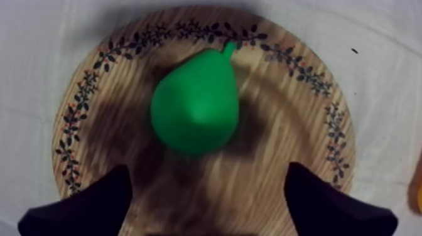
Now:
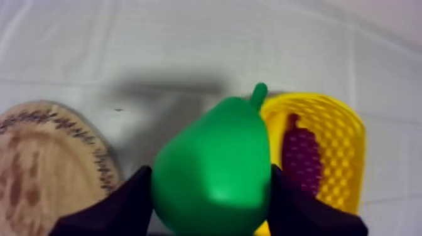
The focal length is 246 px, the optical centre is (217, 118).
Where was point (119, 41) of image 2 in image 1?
out of view
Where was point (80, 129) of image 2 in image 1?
[310, 71]
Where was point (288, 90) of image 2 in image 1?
out of view
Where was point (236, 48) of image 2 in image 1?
out of view
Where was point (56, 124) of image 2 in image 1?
[264, 56]
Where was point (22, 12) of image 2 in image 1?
out of view
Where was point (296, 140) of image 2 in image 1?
out of view
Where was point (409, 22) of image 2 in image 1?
out of view
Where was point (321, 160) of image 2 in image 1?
out of view
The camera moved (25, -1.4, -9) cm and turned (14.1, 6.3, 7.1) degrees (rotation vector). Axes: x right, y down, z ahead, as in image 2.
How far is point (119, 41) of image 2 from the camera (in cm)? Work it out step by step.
Same point in image 1: out of view, so can't triangulate
Depth by eye ≈ 33.8 cm
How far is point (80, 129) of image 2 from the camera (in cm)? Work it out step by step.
Same point in image 1: (310, 71)
Lens distortion: too large to triangulate
Depth by eye ≈ 30.6 cm
